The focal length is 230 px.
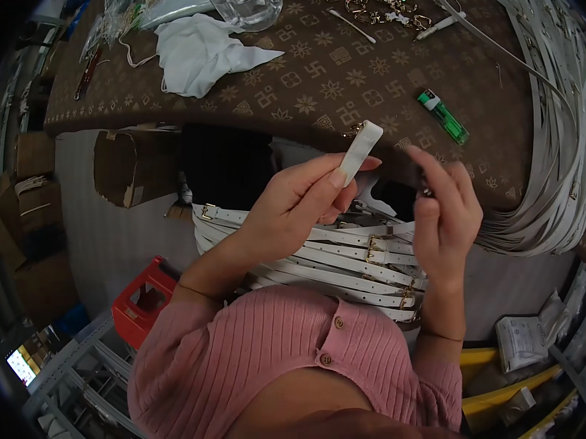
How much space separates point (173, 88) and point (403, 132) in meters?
0.284

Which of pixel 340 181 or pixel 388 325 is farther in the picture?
pixel 388 325

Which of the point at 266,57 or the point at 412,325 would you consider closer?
the point at 266,57

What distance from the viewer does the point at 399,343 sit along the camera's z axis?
207mm

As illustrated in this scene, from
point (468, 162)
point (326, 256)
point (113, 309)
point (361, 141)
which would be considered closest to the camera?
point (361, 141)

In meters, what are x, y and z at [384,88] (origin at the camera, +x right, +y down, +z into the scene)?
(0.101, -0.149, 0.207)

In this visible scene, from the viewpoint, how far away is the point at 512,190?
19.7 cm

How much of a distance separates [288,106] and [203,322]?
0.262 metres

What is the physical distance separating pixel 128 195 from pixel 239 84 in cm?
69.9

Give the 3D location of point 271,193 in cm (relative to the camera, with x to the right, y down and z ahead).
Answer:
(-1.6, -2.0, 16.8)

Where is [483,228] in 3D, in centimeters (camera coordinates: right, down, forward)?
(36.6, 1.8, 31.9)

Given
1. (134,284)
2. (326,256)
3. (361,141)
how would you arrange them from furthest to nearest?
(134,284) > (326,256) > (361,141)

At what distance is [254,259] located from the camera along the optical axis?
0.191 metres

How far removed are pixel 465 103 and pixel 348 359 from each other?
1.076ft

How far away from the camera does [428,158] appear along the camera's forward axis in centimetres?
13.8

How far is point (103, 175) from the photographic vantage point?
2.263 ft

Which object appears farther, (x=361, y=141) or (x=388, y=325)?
(x=388, y=325)

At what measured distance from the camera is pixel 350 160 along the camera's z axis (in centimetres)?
16.0

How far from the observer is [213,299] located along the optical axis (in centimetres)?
28.9

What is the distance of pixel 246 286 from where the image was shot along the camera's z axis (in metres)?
0.329

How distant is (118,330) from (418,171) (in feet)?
4.327

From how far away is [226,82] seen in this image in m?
0.227

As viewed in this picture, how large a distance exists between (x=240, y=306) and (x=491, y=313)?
181.4 centimetres
